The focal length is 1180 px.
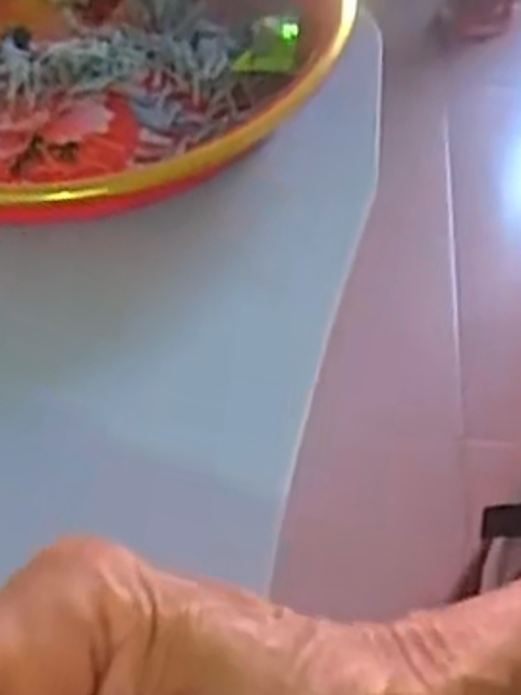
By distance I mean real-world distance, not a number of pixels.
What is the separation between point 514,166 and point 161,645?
1915 millimetres

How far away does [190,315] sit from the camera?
0.479 meters

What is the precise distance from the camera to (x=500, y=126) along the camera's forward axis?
1.958 meters

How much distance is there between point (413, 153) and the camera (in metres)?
1.919

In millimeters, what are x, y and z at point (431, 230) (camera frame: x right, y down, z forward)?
(288, -198, 2048)

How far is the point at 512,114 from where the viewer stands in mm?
1949

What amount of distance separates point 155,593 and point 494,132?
6.004 feet

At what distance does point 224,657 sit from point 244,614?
13mm

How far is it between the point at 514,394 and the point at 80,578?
7.046 ft

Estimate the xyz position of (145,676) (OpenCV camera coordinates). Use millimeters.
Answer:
(-21, 60, 213)

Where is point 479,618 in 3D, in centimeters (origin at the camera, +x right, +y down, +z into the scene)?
(4.6, 5.7, 25.1)

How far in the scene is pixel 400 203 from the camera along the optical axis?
199.0 centimetres

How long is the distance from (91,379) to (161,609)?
0.264 metres

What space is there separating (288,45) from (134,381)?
0.480ft

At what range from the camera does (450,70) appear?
182.2cm

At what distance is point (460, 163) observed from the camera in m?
1.982

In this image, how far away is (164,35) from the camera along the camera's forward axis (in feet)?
1.430

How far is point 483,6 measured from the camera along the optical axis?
6.386 feet

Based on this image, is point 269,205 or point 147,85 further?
point 269,205
